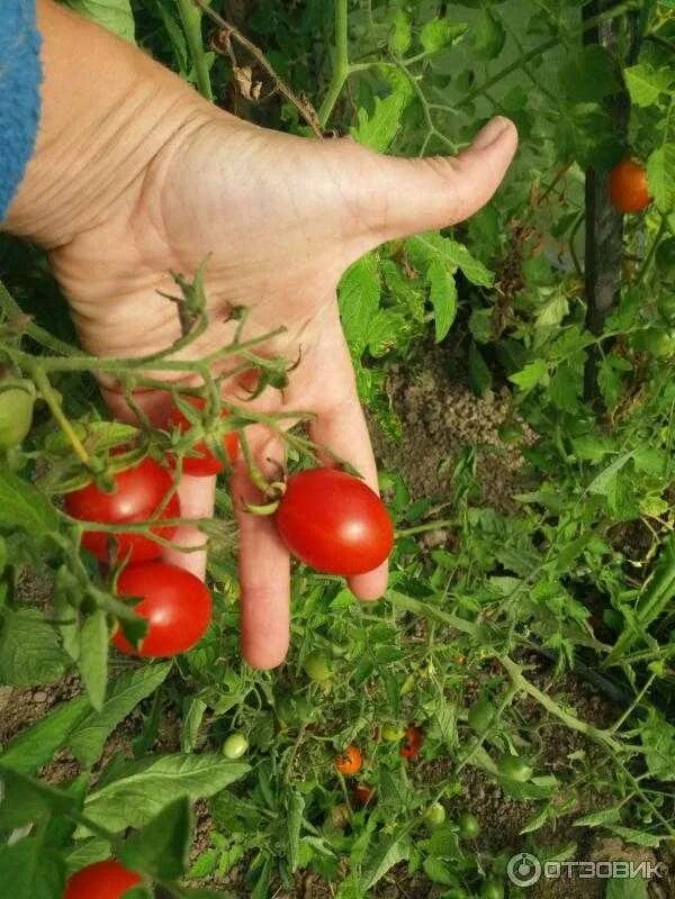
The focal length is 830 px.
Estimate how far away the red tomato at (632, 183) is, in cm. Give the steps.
Endpoints: (629, 159), (629, 214)
Real size ≈ 2.4 cm
Apparent size = 214 − 159 = 55 px
Distance from the camera = focal length × real size / apparent size = 830 × 2.4 / 55 = 36.2 cm
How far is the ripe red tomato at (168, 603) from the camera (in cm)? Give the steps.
Endpoints: (117, 593), (210, 593)
Real size ≈ 2.5 cm
Apparent size = 210 − 117 = 93 px
Distance from the camera = focal length × real size / apparent size = 830 × 2.5 / 93 = 22.3 cm
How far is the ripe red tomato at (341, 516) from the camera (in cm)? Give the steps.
Endpoints: (274, 524), (392, 524)
Real size ≈ 3.5 cm
Apparent size = 392 − 274 = 118 px
Distance from the camera = focal length × real size / apparent size = 830 × 3.5 / 118 = 24.6 cm
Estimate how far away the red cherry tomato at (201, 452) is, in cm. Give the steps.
Endpoints: (199, 397), (199, 477)
Real size ≈ 2.3 cm
Apparent size = 477 − 397 = 80 px
Distance from the camera = focal length × real size / apparent size = 830 × 2.3 / 80 = 23.9 cm
